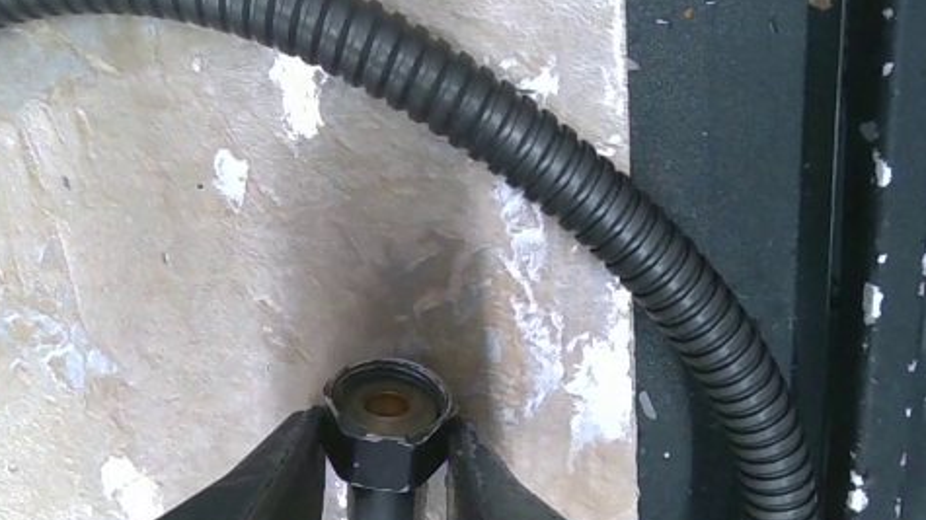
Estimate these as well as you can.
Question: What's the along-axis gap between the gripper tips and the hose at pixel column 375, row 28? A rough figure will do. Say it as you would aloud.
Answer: Thirty-one millimetres

